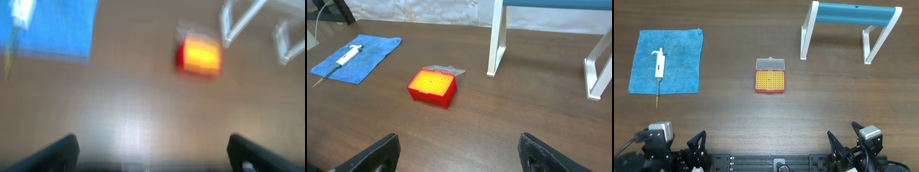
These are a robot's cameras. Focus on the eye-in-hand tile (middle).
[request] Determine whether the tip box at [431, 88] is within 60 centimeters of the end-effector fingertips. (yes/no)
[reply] yes
